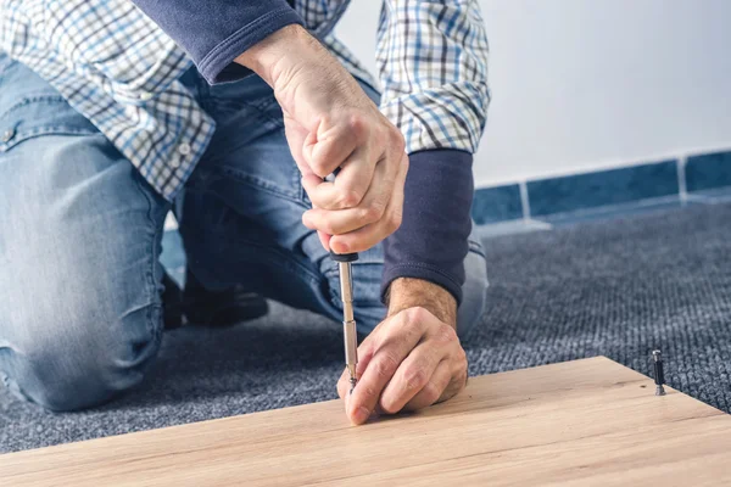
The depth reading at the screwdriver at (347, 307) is 996 mm.
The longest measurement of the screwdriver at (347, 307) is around 165 mm.
